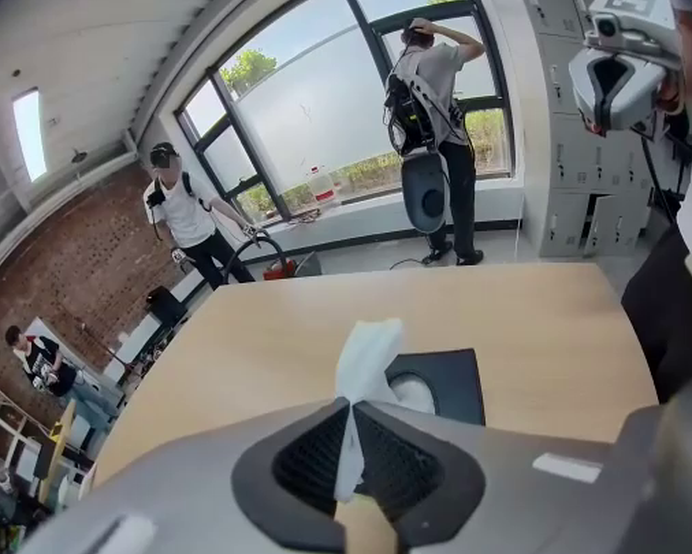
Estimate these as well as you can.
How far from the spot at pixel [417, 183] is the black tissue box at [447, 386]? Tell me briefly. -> 1.21m or so.
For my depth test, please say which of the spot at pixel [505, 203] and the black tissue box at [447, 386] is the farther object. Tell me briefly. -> The spot at pixel [505, 203], by depth.
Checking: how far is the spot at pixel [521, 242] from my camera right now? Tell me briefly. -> Somewhere near 1.38m.
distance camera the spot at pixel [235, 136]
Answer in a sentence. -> It's roughly 2.18m from the lens.
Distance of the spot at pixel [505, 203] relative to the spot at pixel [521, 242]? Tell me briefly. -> About 0.35m.
